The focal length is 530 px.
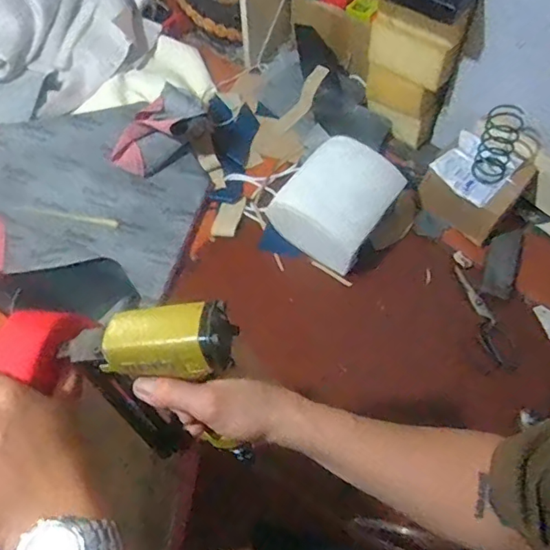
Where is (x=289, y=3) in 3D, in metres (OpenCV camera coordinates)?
(0.031, -0.601, 1.166)

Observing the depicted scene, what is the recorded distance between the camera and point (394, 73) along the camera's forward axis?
993 mm

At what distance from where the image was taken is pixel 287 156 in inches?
42.58

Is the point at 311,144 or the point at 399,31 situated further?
the point at 311,144

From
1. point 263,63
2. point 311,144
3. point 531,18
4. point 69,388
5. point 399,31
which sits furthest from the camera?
point 263,63

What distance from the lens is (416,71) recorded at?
37.95 inches

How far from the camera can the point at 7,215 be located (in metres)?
1.02

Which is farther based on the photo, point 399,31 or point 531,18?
point 399,31

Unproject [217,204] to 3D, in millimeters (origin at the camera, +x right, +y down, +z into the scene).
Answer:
(-112, -138, 1027)

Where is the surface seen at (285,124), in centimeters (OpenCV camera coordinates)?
(2.3, -31.9, 111.7)

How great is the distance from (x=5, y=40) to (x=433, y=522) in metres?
1.24

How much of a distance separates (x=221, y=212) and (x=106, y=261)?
9.22 inches

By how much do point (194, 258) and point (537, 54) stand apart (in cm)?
66.7

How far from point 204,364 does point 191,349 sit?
0.053ft

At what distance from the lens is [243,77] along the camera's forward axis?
3.896 ft

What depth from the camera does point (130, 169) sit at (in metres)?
1.03

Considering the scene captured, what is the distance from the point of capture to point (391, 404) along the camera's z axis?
2.959 ft

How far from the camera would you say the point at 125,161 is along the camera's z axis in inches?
40.35

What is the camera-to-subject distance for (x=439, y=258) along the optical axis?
0.97 meters

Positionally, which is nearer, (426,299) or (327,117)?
(426,299)

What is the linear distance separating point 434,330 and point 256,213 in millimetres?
396

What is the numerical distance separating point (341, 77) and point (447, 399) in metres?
0.72

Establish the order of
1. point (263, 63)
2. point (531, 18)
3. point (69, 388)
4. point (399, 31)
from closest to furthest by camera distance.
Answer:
point (69, 388)
point (531, 18)
point (399, 31)
point (263, 63)
